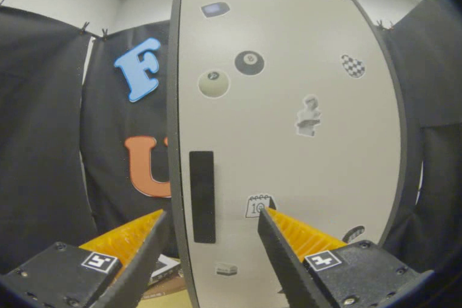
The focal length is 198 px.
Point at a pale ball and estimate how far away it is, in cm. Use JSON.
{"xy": [213, 83], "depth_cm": 27.2}
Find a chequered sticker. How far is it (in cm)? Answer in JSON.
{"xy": [353, 65], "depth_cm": 22.6}
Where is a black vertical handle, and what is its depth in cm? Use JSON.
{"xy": [203, 197], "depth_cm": 27.2}
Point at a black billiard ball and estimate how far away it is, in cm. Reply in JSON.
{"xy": [250, 62], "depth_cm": 26.1}
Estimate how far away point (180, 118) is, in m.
0.283
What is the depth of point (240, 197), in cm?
26.3
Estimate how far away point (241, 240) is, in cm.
26.3
